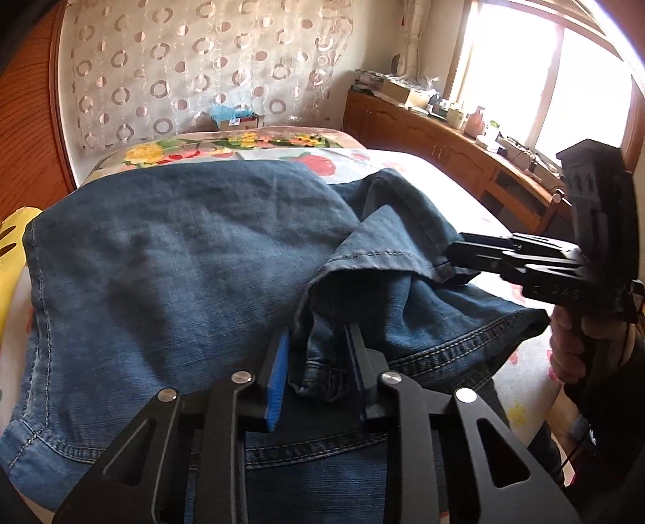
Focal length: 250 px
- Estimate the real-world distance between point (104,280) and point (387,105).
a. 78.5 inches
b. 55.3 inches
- a.
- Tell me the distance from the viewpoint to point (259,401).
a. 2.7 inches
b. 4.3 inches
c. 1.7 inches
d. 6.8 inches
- a.
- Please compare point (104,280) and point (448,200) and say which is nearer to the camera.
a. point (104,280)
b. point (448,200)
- a.
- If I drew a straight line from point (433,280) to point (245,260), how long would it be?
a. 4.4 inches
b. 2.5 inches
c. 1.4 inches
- a.
